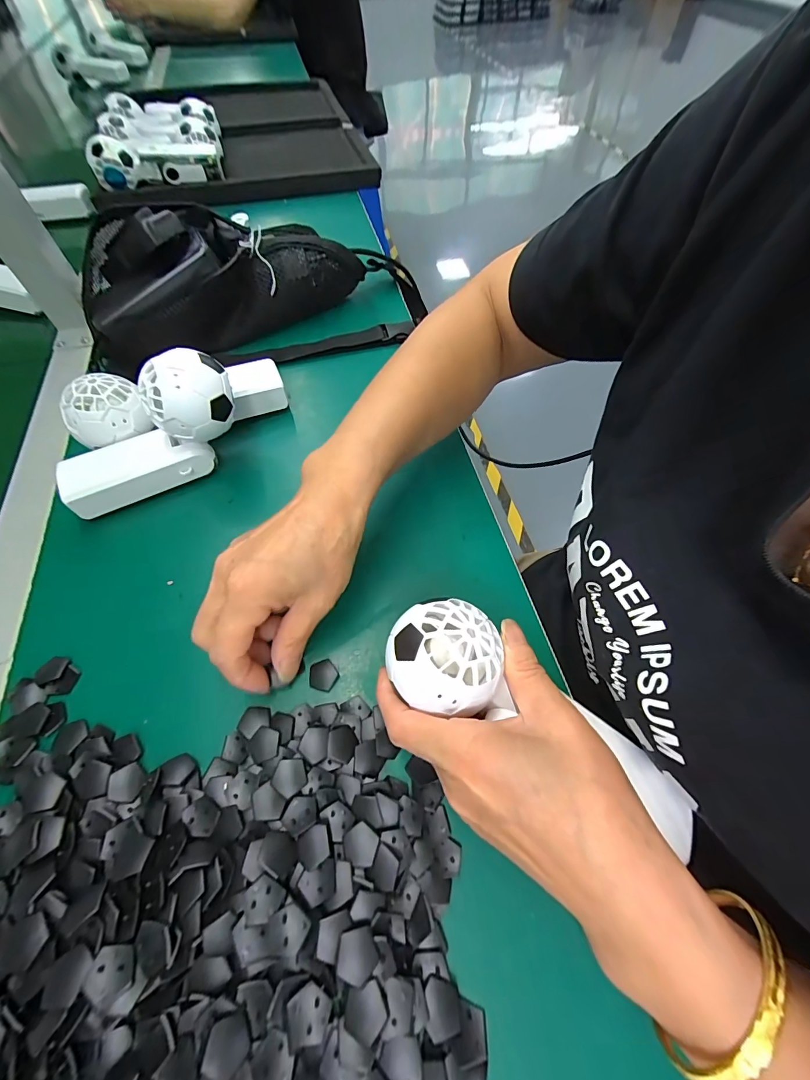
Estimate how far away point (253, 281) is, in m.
0.35
